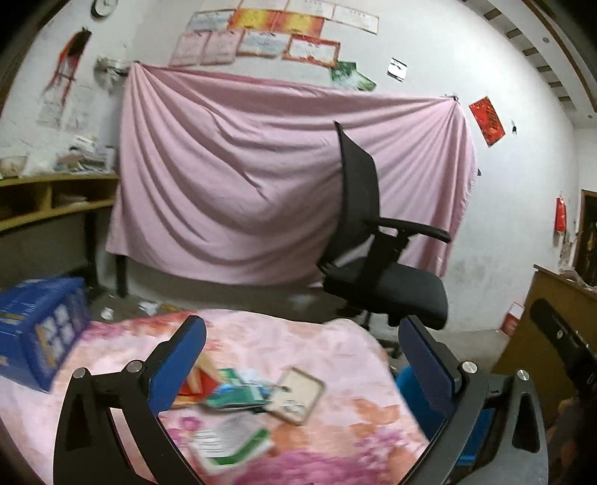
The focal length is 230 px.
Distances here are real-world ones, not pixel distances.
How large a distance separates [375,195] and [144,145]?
1.11m

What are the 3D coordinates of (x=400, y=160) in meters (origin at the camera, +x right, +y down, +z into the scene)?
(0.509, -0.460, 1.013)

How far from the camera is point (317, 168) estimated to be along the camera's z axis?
0.99 meters

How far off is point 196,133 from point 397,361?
5.017 feet

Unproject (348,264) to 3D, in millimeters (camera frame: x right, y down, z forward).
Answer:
(188, 50, 867)

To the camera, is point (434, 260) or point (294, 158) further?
point (434, 260)

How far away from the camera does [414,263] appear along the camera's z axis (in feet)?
3.79

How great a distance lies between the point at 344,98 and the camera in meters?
0.89

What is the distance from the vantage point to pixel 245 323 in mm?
334

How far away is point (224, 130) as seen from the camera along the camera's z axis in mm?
889

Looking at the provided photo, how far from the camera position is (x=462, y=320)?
1.36 meters

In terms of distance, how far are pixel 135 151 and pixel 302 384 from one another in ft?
3.92

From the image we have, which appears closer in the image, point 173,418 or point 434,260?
point 173,418

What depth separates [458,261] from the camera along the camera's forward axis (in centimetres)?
122.0

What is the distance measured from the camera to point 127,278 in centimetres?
107.9

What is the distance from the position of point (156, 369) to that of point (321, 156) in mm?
1039

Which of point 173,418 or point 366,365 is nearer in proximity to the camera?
point 173,418
